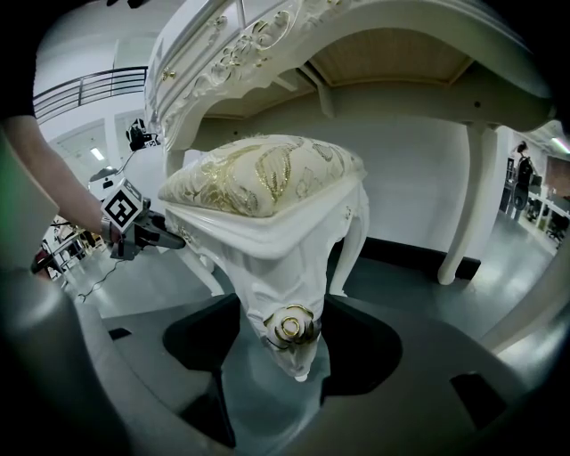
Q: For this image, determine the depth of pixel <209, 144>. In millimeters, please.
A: 443 millimeters
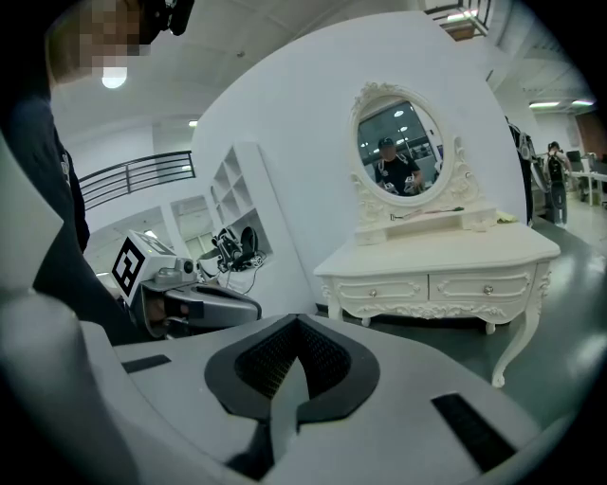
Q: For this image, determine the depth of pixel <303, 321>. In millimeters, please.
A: 96 millimeters
